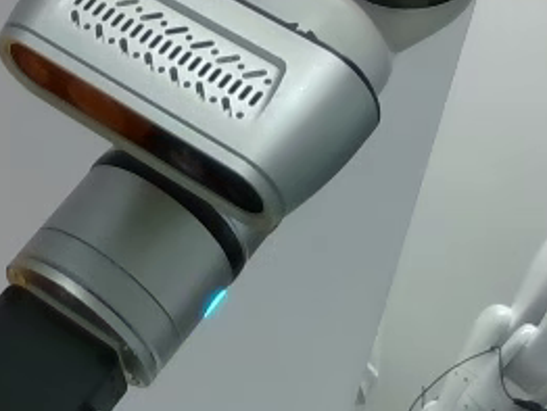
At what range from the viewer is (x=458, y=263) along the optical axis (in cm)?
239.1

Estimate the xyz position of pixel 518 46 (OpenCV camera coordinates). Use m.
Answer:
(0.438, -0.286, 2.383)

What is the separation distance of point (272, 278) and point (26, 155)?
177 millimetres

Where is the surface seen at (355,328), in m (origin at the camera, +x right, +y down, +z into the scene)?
(0.051, 0.077, 0.803)

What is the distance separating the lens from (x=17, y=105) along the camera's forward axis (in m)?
0.810

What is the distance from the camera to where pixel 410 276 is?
94.30 inches

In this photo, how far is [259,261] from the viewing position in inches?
31.65

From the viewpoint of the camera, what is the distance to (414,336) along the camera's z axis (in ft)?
7.859

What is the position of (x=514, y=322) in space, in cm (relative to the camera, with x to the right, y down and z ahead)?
(37.2, 18.3, 203.7)

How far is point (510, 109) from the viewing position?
2385mm

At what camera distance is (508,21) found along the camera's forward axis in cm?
238.3

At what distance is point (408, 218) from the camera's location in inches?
31.54

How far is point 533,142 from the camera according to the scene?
93.90 inches

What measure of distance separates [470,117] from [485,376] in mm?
638
